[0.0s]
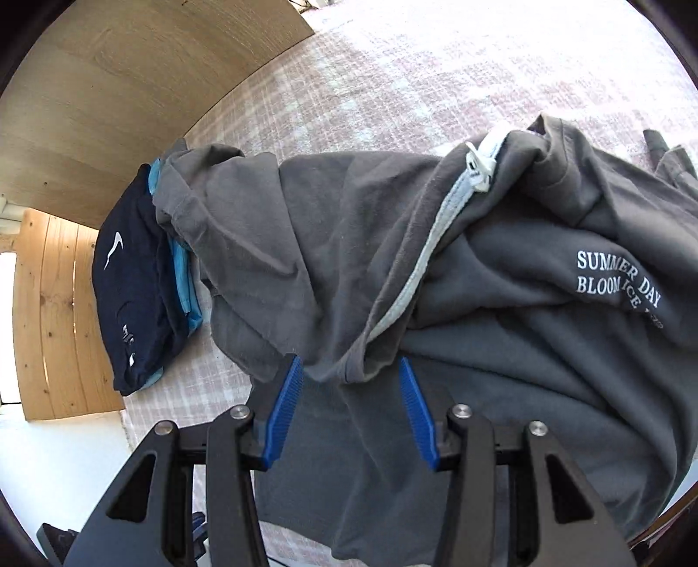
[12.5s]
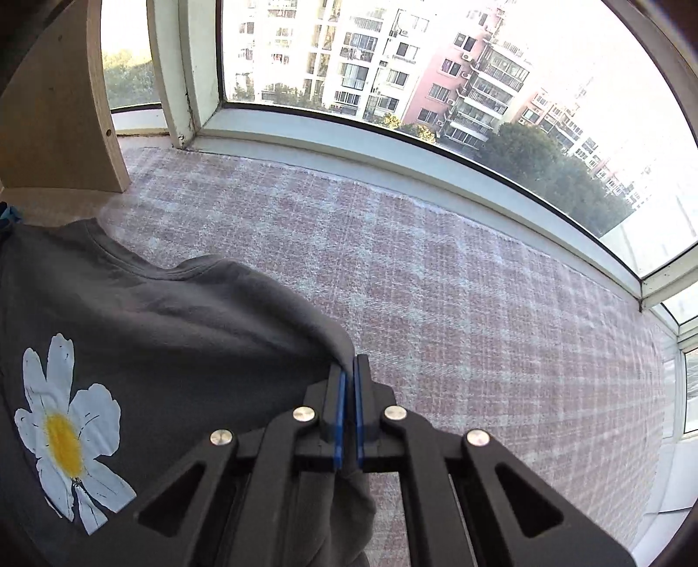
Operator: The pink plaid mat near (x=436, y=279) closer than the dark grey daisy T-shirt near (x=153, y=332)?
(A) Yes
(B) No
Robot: B
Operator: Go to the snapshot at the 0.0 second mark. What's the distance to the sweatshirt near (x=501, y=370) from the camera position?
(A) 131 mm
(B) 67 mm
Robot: A
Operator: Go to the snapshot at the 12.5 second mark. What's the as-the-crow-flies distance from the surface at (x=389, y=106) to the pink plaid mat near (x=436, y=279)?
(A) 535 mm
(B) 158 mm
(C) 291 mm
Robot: B
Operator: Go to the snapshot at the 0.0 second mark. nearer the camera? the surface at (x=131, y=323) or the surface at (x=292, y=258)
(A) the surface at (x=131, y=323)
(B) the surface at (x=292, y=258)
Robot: B
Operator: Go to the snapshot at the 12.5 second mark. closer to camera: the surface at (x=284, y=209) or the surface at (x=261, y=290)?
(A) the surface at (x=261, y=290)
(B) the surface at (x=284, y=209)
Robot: A
